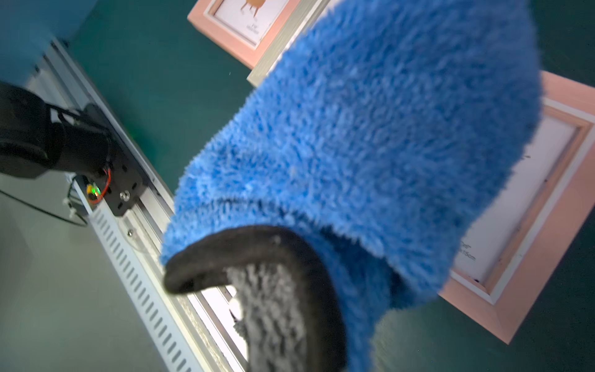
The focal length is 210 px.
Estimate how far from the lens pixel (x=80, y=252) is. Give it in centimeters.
approximately 33.4 cm
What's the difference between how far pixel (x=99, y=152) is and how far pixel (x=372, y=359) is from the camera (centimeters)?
approximately 10.4 cm
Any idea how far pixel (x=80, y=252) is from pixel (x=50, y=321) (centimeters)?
approximately 11.1 cm
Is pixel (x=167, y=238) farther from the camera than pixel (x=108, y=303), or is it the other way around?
pixel (x=108, y=303)
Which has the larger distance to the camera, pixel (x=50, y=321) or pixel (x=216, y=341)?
pixel (x=50, y=321)
